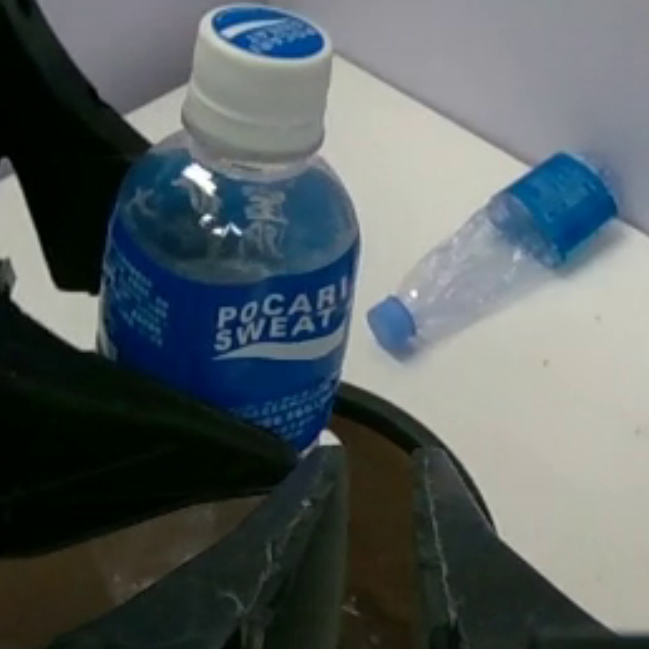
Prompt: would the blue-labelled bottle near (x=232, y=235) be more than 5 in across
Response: no

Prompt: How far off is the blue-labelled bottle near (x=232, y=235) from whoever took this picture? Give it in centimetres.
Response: ~22.4 cm

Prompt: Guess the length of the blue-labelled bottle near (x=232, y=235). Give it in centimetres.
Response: ~9.3 cm

